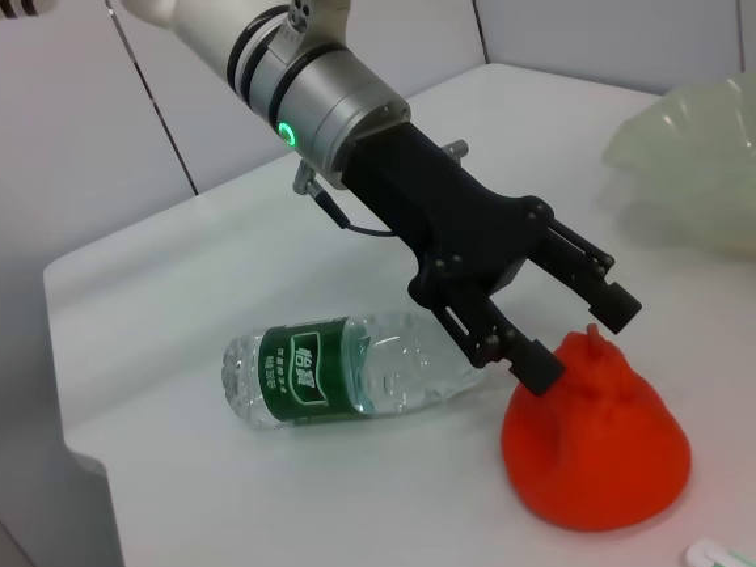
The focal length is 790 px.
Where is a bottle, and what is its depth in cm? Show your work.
Location: (391, 363)
Endpoints: (344, 319), (356, 415)
Size in pixels = √((356 - 344)² + (415 - 319)²) = 97 px
Physical size ≈ 5.6 cm
Distance from the camera = focal length × physical size / size in pixels = 790 × 5.6 / 97 = 45.6 cm
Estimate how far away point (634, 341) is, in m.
0.462
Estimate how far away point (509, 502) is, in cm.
39.0
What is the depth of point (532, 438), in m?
0.386
